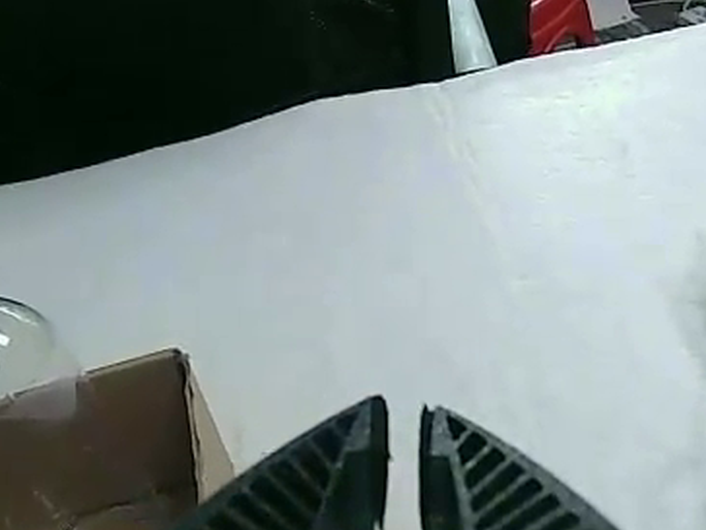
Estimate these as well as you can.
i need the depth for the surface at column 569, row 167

37.4 cm

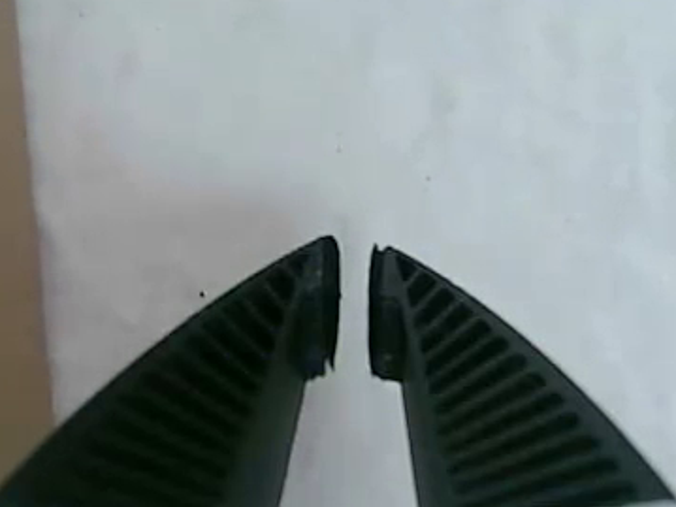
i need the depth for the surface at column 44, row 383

15.8 cm

